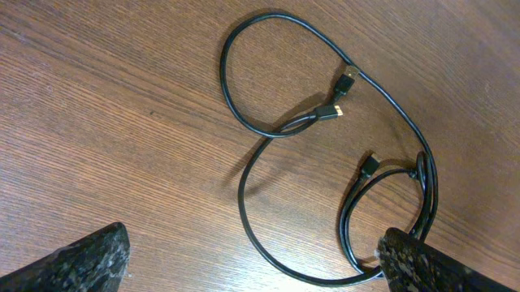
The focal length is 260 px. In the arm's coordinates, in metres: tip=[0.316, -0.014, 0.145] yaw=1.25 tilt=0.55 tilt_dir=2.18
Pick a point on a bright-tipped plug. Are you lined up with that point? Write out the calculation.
Bright-tipped plug: at (335, 109)
Where the gripper would land: (200, 178)
Offset right in the picture ≈ 0.140 m
Offset up in the picture ≈ 0.071 m
Picture right, in the arm's axes = (cos(yaw), sin(yaw)) = (cos(1.25), sin(1.25)) = (0.315, 0.949)
Picture up, in the arm's axes = (-sin(yaw), cos(yaw)) = (-0.949, 0.315)
Move = offset right × picture right + offset up × picture up = 0.140 × (0.315, 0.949) + 0.071 × (-0.949, 0.315) = (-0.023, 0.155) m
Target = tip + move = (0.316, -0.014) + (-0.023, 0.155) = (0.293, 0.141) m
Distance to move = √((-0.023)² + 0.155²) = 0.157 m
Lined up (within 0.02 m)? 0.157 ≥ 0.02, so no
